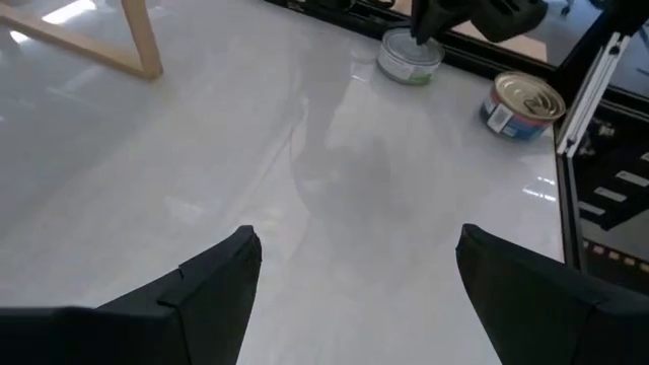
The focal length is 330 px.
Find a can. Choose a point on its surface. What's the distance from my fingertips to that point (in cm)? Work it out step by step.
Where the fingertips would meet: pixel (357, 243), depth ≈ 11.0 cm
Can: pixel (523, 105), depth ≈ 37.5 cm
Ahead = object depth − fingertip depth = 37.5 − 11.0 = 26.5 cm
Right of the fingertips ≈ 21.6 cm
Down from the fingertips ≈ -11.1 cm
Straight-line distance = √(ahead² + right² + down²) = √(26.5² + 21.6² + (-11.1)²) = 35.9 cm
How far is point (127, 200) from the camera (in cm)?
27.7
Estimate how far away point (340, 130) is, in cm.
36.7
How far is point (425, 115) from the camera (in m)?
0.41
